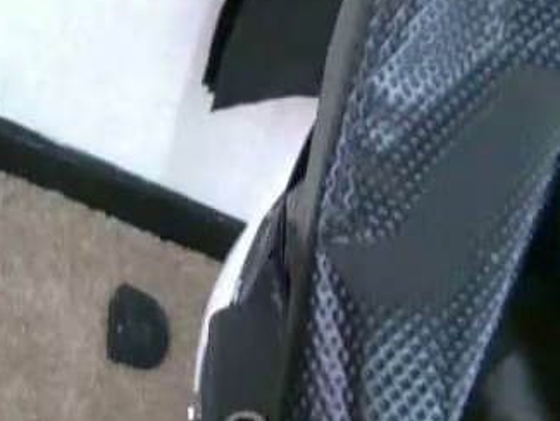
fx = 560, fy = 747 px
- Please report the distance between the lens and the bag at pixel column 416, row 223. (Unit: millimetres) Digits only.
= 76
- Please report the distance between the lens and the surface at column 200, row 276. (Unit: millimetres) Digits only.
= 559
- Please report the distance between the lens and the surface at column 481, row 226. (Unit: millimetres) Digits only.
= 77
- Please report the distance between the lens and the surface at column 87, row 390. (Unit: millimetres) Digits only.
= 462
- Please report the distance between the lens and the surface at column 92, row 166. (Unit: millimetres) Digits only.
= 498
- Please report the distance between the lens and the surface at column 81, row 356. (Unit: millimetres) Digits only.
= 472
